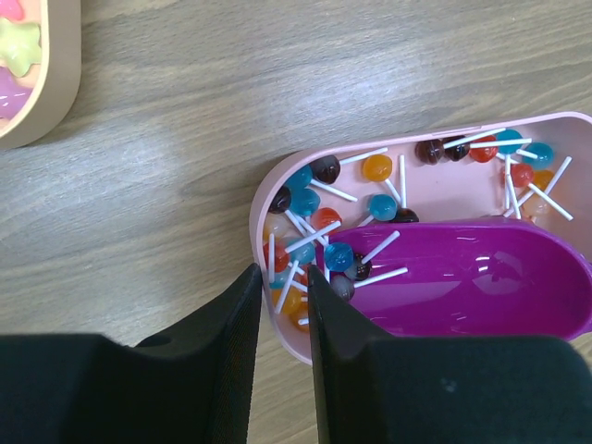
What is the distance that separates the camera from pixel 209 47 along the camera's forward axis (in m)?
0.17

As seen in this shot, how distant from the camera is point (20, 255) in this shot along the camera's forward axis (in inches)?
6.44

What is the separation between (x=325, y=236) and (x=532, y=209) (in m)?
0.13

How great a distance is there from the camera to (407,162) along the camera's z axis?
7.74 inches

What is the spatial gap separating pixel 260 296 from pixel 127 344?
101mm

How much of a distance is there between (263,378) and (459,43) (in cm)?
21.7

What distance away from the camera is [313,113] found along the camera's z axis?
0.18 meters

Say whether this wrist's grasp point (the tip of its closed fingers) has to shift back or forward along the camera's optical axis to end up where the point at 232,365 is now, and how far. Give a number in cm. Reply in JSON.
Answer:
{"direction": "back", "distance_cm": 6.6}

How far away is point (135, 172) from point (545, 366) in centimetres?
17.3

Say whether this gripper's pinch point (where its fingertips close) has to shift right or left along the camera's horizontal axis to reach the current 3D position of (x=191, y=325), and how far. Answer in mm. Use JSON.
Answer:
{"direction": "left", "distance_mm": 19}

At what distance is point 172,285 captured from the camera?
184 millimetres

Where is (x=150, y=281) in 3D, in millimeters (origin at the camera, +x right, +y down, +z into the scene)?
(-74, 28, 181)

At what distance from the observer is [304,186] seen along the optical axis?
0.586 feet

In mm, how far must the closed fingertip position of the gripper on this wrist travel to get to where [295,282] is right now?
32

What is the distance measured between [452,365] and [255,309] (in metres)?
0.10

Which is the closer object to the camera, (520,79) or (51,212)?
(51,212)

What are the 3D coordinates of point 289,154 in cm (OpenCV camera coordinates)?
(-0.4, -3.7, 18.5)

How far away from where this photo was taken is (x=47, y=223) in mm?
164

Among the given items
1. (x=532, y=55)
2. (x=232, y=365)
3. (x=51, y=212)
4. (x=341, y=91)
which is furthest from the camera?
(x=532, y=55)

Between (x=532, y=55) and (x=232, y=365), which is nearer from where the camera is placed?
(x=232, y=365)

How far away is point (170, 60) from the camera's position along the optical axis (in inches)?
6.39

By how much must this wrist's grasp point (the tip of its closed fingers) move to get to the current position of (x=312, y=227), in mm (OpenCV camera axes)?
(13, -18, 37)

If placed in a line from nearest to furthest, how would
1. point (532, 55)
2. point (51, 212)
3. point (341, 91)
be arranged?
point (51, 212), point (341, 91), point (532, 55)

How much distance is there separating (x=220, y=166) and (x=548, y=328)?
0.532 ft

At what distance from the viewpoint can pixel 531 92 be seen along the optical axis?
8.40 inches

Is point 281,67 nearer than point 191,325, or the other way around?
point 191,325

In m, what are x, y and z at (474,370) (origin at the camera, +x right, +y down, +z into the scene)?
(0.015, 0.013, 0.031)
